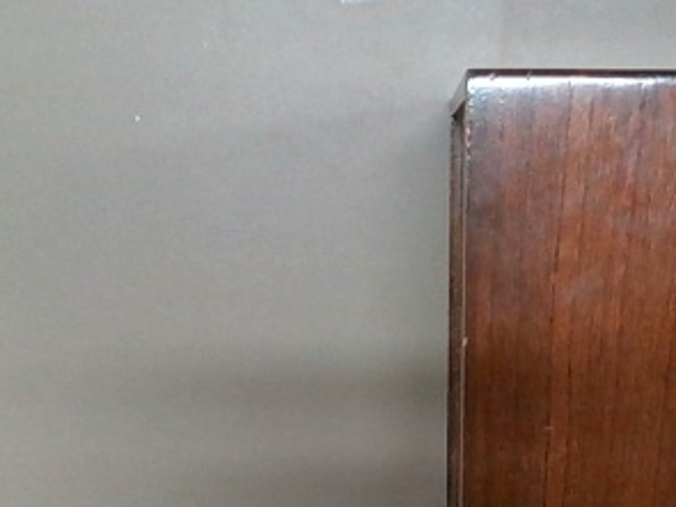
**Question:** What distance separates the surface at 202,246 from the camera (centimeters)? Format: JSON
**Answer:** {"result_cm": 59.2}

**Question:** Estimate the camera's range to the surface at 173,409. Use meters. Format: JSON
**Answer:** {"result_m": 0.605}

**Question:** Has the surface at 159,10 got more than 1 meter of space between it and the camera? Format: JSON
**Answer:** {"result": false}

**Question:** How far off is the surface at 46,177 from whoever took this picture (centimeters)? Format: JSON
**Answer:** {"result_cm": 59.5}

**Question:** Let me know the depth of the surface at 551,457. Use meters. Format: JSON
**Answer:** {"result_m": 0.375}

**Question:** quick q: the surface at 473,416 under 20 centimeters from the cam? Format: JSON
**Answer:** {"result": false}

